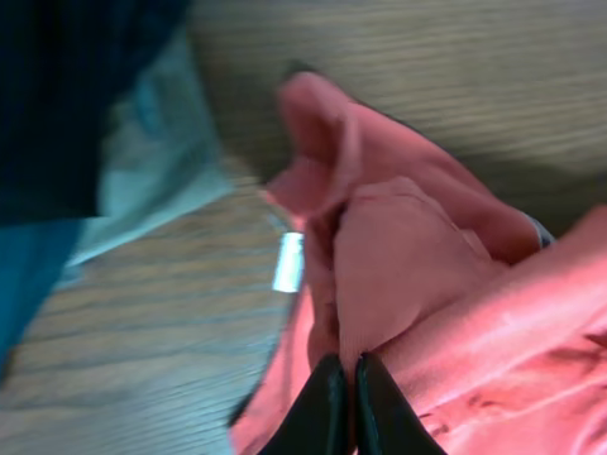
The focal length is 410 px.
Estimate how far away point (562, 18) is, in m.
0.284
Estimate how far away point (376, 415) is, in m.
0.065
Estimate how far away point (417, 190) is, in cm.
22.3
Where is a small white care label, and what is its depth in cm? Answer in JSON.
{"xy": [290, 258], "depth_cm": 23.0}
